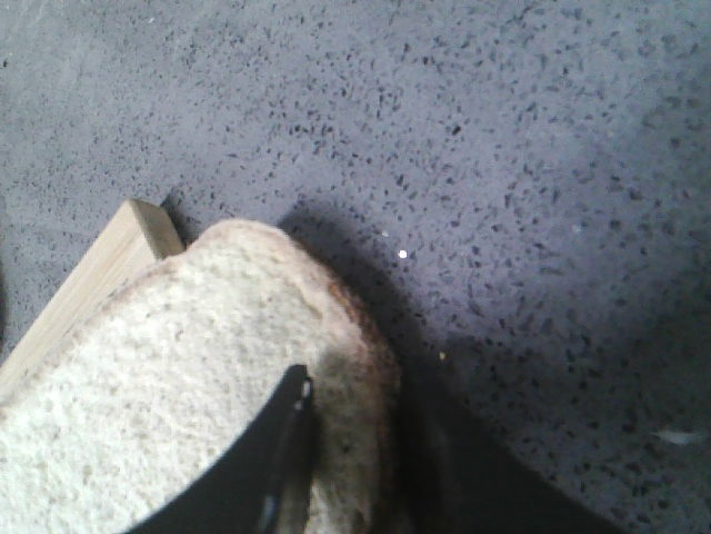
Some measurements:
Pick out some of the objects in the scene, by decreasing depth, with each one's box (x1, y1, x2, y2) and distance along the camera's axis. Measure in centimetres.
wooden block: [0, 200, 184, 404], 19.9 cm
white bread slice: [0, 220, 399, 534], 13.9 cm

